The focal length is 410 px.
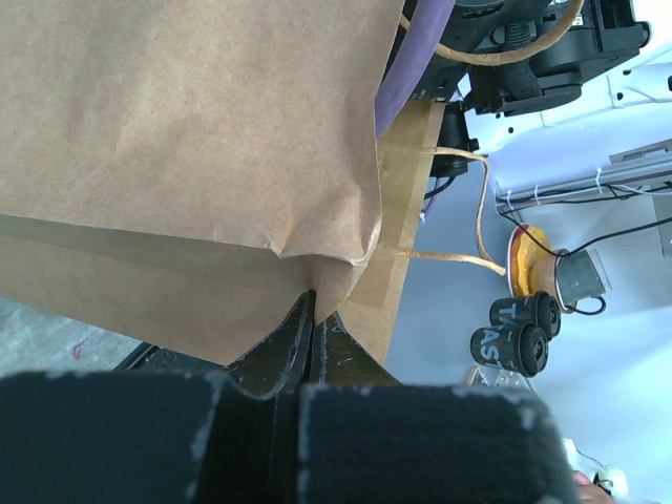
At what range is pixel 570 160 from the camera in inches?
29.92

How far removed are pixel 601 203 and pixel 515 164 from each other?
0.175 m

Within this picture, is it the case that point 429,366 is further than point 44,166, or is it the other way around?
point 429,366

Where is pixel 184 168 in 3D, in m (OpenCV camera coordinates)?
(-0.048, -0.028, 0.131)

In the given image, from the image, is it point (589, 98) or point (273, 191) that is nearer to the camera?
point (273, 191)

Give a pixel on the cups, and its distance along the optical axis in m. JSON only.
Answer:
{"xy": [520, 333], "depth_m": 0.657}

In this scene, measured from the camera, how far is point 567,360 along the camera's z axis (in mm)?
946

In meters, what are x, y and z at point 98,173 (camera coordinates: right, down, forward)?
(-0.080, -0.027, 0.138)

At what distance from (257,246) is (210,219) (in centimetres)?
1.8

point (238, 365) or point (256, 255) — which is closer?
point (238, 365)

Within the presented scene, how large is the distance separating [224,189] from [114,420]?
0.341 feet

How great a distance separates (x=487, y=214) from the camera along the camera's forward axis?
0.813 metres

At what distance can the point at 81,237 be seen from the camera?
0.521 ft

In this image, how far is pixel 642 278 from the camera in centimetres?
78.3

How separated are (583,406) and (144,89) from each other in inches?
44.93

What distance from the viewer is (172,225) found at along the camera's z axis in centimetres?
12.8

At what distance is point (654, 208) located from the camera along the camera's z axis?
2.358 ft

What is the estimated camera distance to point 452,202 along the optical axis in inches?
28.58
